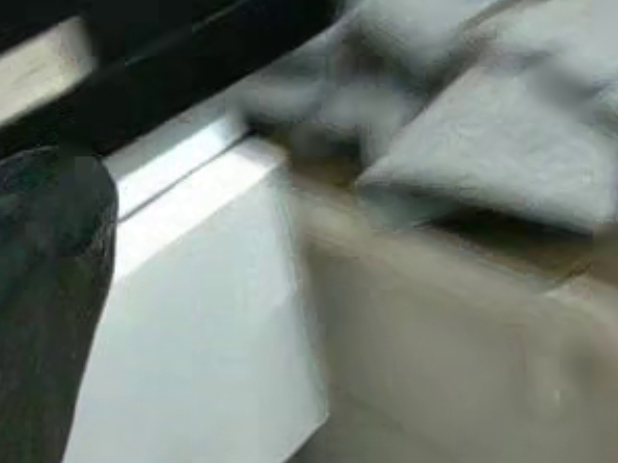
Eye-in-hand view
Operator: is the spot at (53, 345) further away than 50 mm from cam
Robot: Yes.
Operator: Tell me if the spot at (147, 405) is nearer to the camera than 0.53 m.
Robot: Yes.
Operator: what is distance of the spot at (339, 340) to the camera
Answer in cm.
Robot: 37.8
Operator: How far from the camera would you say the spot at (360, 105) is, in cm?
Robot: 34.6
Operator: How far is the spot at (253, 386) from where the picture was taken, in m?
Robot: 0.393
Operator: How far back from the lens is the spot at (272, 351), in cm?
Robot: 39.6
